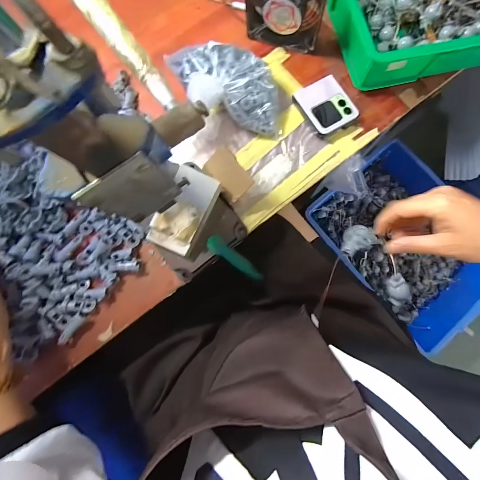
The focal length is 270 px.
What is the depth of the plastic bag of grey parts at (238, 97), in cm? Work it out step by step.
Opposite edges: (165, 57), (278, 133)
True size ≈ 21.5 cm
Size in pixels = √((278 - 165)² + (133 - 57)²) = 136 px
Distance from the camera = focal length · true size / size in pixels = 270 · 21.5 / 136 = 42.7 cm
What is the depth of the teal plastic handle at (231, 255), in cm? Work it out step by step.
Opposite edges: (208, 239), (262, 278)
True size ≈ 9.1 cm
Size in pixels = √((262 - 208)² + (278 - 239)²) = 67 px
Distance from the camera = focal length · true size / size in pixels = 270 · 9.1 / 67 = 36.7 cm
